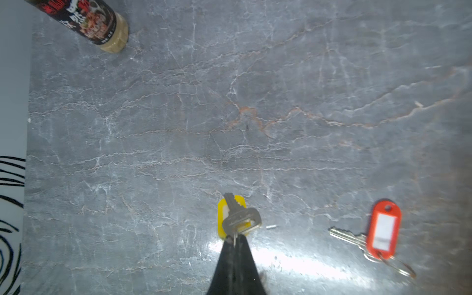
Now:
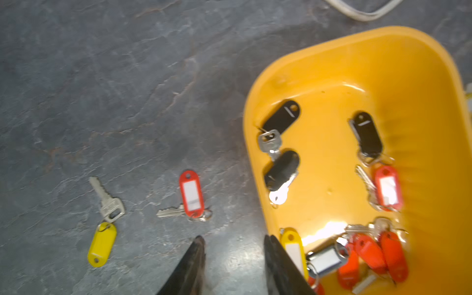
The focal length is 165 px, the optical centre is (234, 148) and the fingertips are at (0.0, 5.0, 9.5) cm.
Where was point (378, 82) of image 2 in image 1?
out of view
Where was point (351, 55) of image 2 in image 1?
out of view
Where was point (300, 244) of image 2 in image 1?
out of view
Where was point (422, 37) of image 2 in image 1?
out of view
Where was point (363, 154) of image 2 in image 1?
out of view
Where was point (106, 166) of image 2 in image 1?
[294, 151]
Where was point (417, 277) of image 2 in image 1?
out of view
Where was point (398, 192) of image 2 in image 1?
out of view
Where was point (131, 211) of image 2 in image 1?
[301, 212]
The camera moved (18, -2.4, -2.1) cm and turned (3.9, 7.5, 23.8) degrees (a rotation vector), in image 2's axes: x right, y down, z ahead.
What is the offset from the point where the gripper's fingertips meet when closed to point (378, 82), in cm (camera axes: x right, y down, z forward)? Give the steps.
Match in image 1: out of view, so can't triangulate
Estimated depth ≈ 17.1 cm
Right of the camera ≈ 15.0 cm
Down from the camera ≈ -6.5 cm
Offset = (right, down, depth) - fingertips = (15.0, -6.5, 17.1) - (0.0, 5.0, 9.5) = (15.0, -11.5, 7.6) cm
Would closing now pinch that exact spot? no
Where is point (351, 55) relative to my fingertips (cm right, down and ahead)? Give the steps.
Match in image 1: out of view, so can't triangulate
Estimated depth ≈ 14.1 cm
Right of the camera ≈ 10.0 cm
Down from the camera ≈ -7.5 cm
Offset = (right, down, depth) - fingertips = (10.0, -7.5, 14.1) - (0.0, 5.0, 9.5) = (10.0, -12.5, 4.6) cm
Would closing now pinch that exact spot? no
